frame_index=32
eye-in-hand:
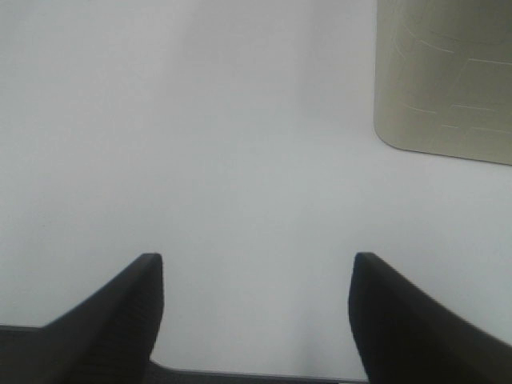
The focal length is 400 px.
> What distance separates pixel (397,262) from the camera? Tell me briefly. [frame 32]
Pixel (397,262) is at a depth of 13.7 in.
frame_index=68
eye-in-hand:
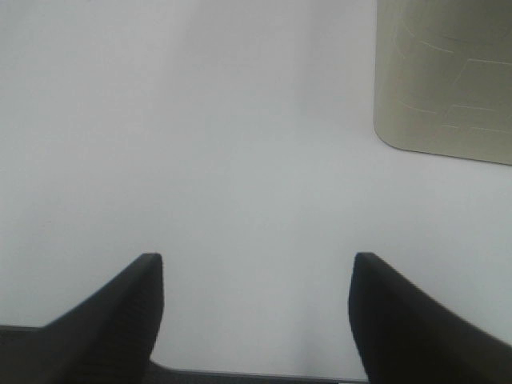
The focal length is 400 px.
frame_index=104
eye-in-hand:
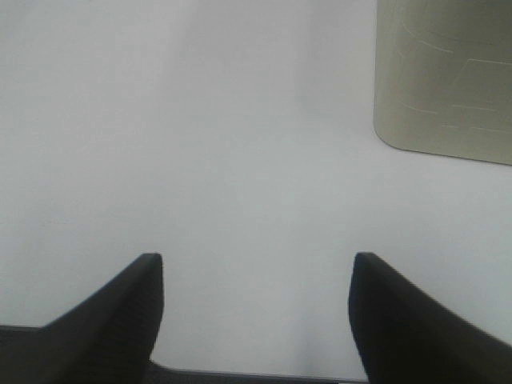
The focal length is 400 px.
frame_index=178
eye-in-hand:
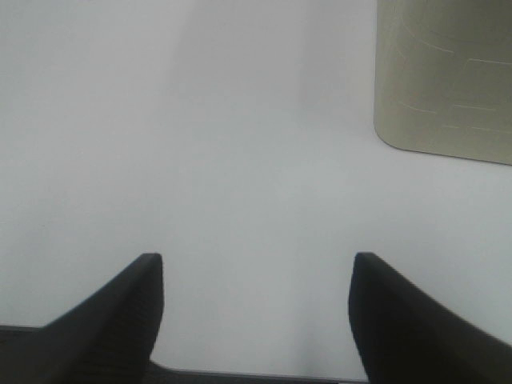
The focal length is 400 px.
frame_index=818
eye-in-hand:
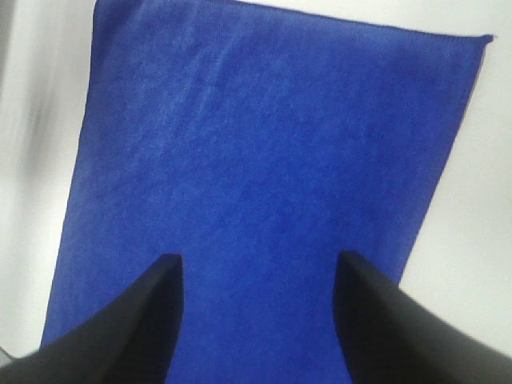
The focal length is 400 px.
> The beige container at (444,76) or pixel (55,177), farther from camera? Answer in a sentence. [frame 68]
Of the pair the beige container at (444,76) and pixel (55,177), the one farther out is pixel (55,177).
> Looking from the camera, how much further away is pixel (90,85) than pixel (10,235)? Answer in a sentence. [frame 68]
The offset in depth of pixel (90,85) relative to pixel (10,235) is 4.0 in.
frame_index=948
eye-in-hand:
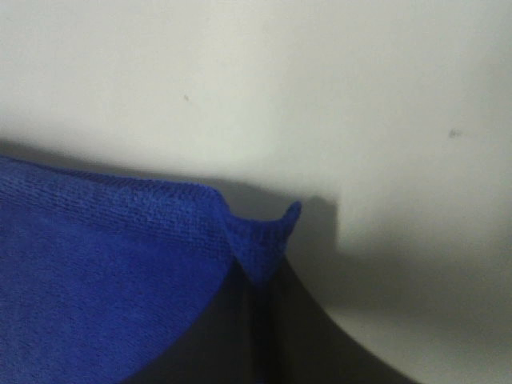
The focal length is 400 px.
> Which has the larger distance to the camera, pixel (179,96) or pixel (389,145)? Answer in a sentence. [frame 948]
Comparing pixel (179,96) with pixel (389,145), the object at greater depth is pixel (179,96).
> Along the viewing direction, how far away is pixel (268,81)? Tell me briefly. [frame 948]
The camera sees pixel (268,81) at a depth of 5.0 in.
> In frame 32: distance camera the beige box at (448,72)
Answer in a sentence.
The range from the camera to the beige box at (448,72) is 12.6 in.
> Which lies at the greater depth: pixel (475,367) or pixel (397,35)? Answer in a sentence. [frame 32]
Out of pixel (475,367) and pixel (397,35), the one further from the camera is pixel (397,35).
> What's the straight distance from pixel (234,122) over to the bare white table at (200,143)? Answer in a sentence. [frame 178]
In the real scene, pixel (234,122) and the bare white table at (200,143) are separated by 1.8 in, point to point.
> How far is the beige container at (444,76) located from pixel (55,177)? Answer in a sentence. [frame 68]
A string stretched from the beige container at (444,76) to pixel (55,177) would measure 14.1 in.
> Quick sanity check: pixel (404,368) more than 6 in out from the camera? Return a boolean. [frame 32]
False
